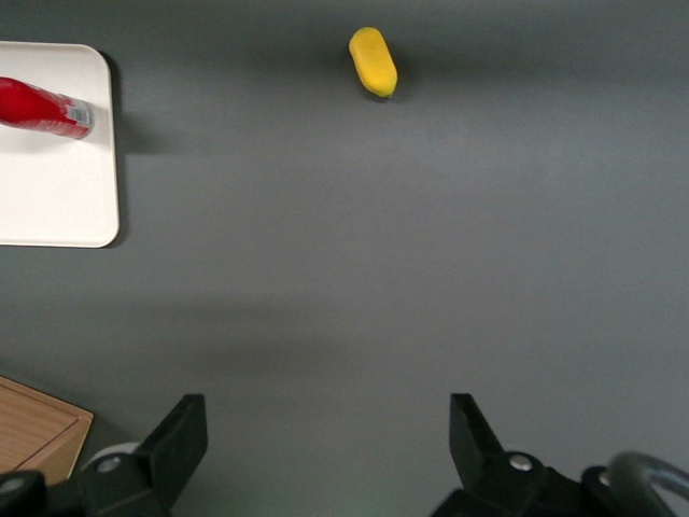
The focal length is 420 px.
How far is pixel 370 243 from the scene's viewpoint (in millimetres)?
590

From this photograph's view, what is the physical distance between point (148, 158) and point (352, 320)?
0.364 m

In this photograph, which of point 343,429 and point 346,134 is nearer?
point 346,134

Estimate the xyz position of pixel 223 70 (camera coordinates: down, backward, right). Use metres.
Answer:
(-0.251, -0.549, -0.168)

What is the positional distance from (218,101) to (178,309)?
0.298 m

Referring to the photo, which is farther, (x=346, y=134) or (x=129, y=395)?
(x=129, y=395)

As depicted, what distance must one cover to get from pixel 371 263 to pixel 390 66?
25.9 centimetres

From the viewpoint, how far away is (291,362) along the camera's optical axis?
61.6cm

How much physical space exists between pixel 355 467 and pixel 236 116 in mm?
552

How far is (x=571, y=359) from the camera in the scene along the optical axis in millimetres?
624

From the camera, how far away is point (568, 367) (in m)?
0.626

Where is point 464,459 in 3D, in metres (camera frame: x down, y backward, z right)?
(0.058, -0.119, 0.033)

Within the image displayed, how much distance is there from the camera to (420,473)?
0.650 meters

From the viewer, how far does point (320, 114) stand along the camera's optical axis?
0.561 metres

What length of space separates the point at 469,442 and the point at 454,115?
0.526 m

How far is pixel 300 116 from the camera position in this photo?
560 mm

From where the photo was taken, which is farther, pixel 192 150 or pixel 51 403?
pixel 51 403

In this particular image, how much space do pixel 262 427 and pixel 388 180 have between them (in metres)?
0.415

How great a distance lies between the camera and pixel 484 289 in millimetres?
603

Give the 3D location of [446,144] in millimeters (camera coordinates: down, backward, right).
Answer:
(-157, -570, 133)

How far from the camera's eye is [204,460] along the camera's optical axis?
25.19 inches
